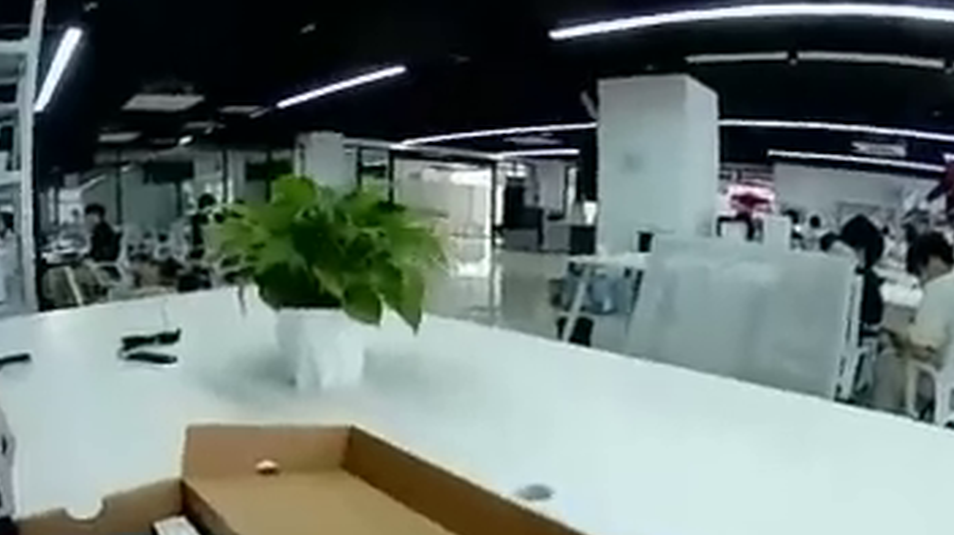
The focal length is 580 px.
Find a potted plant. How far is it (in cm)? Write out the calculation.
Location: (335, 259)
Edges: (285, 178), (377, 325)
Size in the image = √((377 − 285)² + (325 − 178)²) = 173 px
True size ≈ 26.0 cm
Distance = focal length × true size / size in the image = 580 × 26.0 / 173 = 87.2 cm
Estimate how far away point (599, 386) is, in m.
0.888
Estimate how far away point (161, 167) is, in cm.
527.7
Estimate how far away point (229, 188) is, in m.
5.449
